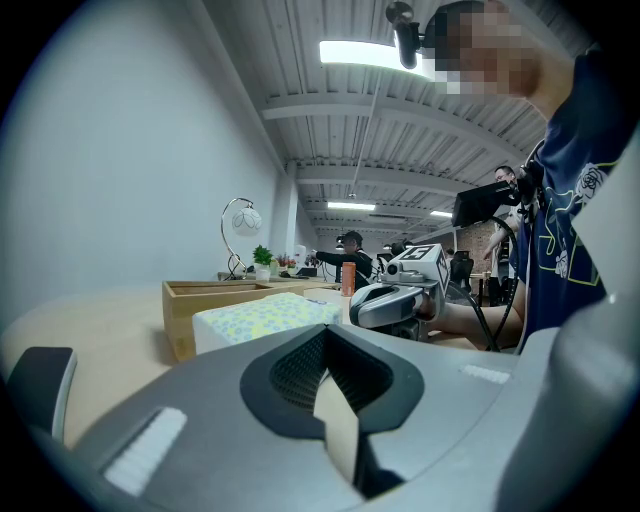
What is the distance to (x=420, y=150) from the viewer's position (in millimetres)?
2007

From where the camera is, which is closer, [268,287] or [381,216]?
[268,287]

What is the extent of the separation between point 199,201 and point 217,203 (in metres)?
0.206

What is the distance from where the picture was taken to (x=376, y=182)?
2.696 m

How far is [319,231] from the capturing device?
181.38 inches

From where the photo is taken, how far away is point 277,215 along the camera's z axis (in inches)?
98.00

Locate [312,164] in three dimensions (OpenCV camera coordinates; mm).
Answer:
(-183, -1806, 2762)

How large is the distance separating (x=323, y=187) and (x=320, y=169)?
0.816m

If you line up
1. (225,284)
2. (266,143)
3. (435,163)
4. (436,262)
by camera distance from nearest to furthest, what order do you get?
(436,262)
(225,284)
(266,143)
(435,163)

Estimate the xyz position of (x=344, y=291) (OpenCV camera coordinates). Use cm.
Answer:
(9.0, 14.8, 58.1)

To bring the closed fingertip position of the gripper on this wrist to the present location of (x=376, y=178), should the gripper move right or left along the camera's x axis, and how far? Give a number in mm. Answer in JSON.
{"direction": "right", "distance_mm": 1062}

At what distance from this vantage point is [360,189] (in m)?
3.485

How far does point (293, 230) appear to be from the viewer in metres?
2.724

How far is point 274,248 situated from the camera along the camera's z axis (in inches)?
96.19

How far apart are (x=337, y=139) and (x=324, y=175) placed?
29.23 inches

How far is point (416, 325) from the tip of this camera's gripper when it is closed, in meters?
0.160

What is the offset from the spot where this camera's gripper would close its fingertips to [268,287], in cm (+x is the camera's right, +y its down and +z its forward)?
(-12.8, 2.2, 21.5)

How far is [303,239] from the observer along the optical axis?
410.7 centimetres

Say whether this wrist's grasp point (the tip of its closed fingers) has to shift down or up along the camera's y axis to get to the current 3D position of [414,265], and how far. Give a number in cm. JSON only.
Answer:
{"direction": "up", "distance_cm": 3.5}

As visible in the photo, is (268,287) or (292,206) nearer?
(268,287)

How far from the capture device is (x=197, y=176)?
0.917m

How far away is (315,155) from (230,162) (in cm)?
173.7

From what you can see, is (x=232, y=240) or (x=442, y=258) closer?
(x=442, y=258)

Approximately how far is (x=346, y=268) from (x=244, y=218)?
465 mm

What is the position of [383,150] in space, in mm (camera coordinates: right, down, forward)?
(1067, -1793, 2192)

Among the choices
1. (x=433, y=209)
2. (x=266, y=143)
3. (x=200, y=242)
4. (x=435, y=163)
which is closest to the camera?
(x=200, y=242)

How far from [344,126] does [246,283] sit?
97.85 inches
